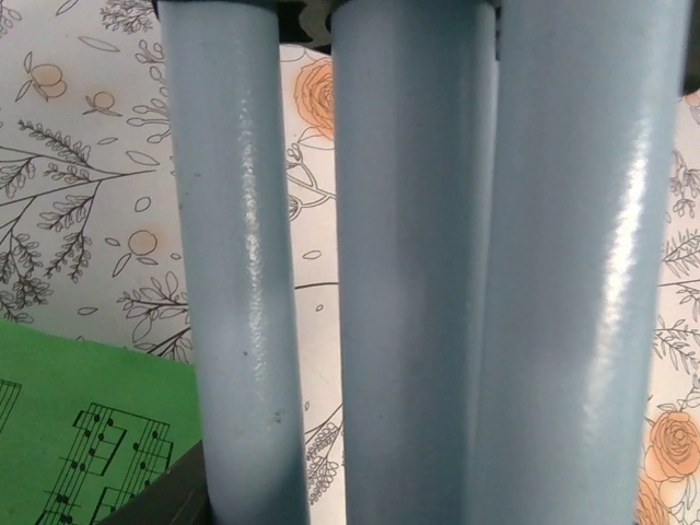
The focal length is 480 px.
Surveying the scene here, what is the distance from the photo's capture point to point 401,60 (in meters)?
0.057

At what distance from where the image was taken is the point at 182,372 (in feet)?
0.509

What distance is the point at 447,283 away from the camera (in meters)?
0.061

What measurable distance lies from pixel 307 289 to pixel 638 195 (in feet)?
0.448

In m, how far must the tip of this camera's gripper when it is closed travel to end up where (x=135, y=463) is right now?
0.090

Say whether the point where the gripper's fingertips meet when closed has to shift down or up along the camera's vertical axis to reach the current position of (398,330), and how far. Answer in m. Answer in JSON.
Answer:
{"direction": "up", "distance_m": 0.025}

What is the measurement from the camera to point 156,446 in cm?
14.7

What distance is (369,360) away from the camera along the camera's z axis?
65 millimetres

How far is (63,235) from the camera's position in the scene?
0.515 feet

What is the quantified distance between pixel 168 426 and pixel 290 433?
0.099 m

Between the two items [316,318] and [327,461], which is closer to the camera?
[327,461]

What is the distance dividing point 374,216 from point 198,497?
0.047 metres

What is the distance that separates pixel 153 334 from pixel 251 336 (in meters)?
0.108

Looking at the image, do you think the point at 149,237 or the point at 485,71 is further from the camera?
the point at 149,237

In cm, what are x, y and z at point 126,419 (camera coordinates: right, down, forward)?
(-6.9, 4.9, 14.7)

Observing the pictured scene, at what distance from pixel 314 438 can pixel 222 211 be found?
120 mm

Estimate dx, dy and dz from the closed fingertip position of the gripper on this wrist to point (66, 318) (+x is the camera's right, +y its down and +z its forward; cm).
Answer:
(-9.4, -1.6, 5.6)

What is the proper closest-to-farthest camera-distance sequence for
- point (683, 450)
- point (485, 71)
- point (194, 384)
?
1. point (485, 71)
2. point (194, 384)
3. point (683, 450)

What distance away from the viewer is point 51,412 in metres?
0.143

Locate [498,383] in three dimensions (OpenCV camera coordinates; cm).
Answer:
(1.6, 1.3, 5.0)

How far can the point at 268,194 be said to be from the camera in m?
0.062

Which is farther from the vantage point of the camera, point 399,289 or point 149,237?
point 149,237

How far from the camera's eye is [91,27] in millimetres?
176

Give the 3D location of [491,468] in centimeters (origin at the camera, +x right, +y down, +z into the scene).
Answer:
(1.5, 2.3, 5.1)

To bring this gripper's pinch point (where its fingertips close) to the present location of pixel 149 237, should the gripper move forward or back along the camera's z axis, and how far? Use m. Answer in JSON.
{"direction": "forward", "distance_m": 0.068}

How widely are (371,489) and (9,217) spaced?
15.0 centimetres

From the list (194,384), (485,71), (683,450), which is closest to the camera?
(485,71)
